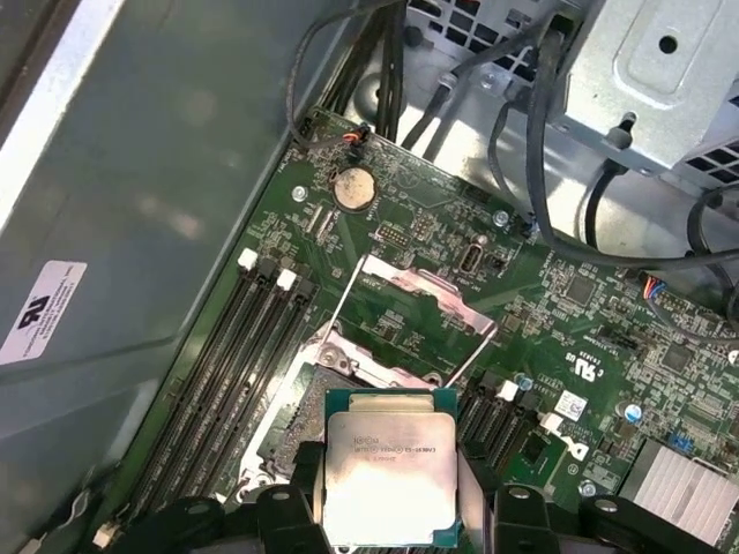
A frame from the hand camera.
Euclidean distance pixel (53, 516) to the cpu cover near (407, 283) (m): 0.189
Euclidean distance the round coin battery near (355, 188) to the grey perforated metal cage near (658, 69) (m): 0.128
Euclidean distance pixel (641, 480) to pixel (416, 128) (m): 0.206
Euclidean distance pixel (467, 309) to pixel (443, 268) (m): 0.023
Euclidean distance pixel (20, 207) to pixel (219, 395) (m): 0.161
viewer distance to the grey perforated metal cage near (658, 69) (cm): 14.6
